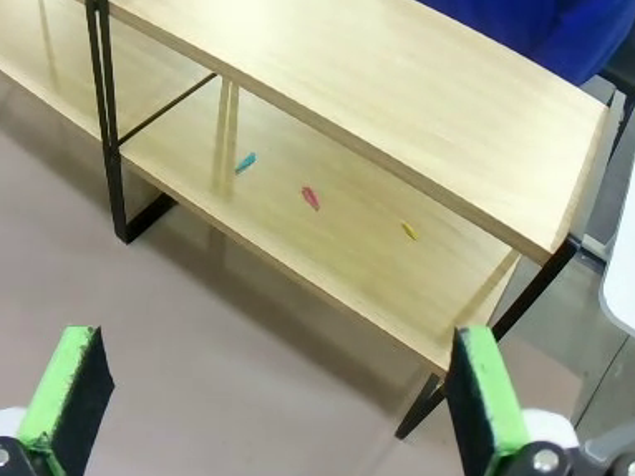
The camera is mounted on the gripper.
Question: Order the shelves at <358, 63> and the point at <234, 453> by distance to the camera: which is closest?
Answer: the shelves at <358, 63>

